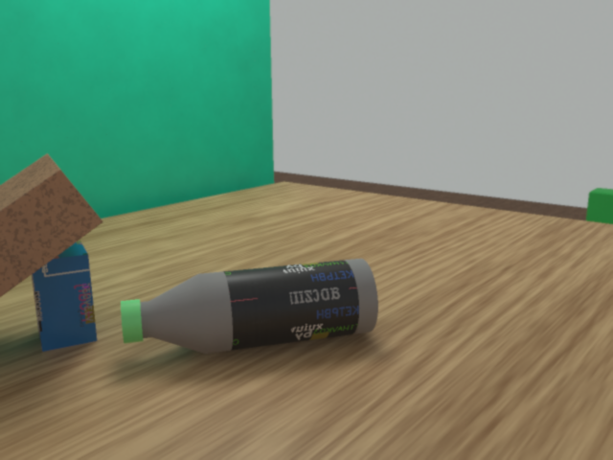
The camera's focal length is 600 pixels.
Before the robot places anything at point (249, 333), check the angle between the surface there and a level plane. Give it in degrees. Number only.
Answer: 73
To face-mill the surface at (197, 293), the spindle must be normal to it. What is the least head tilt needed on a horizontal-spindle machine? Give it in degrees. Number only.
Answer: 47
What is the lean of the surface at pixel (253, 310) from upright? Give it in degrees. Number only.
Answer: 17
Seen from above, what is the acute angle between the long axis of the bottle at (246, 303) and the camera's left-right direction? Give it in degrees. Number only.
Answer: 16
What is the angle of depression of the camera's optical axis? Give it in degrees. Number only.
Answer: 14
